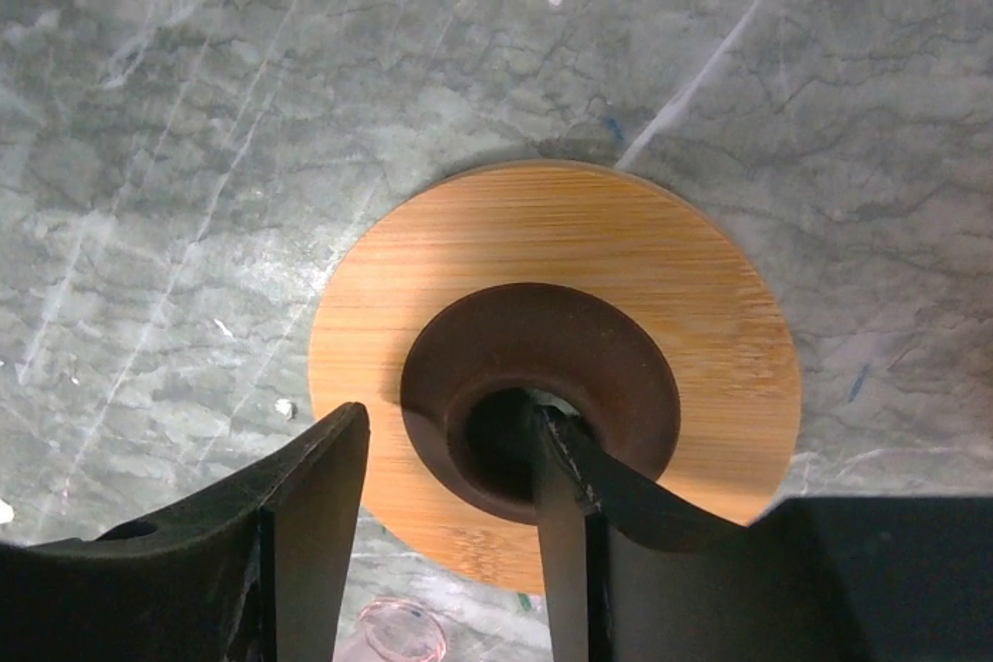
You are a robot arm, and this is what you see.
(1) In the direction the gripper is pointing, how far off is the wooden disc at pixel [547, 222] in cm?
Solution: 2 cm
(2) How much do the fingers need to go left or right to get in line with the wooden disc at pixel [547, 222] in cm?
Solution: right: 2 cm
